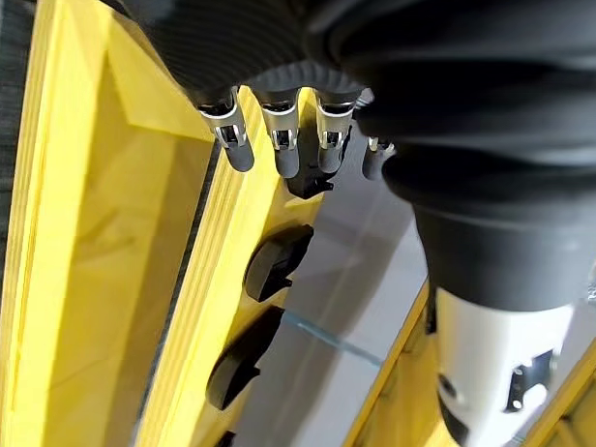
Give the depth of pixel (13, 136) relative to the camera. 55.5 cm
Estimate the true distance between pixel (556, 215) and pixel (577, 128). 1.2 cm
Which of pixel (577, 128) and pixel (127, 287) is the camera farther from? Pixel (127, 287)
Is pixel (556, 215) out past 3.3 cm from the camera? Yes
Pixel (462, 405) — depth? 6.5 cm
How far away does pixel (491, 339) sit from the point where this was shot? 5.7 cm
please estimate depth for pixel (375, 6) 4.9 cm
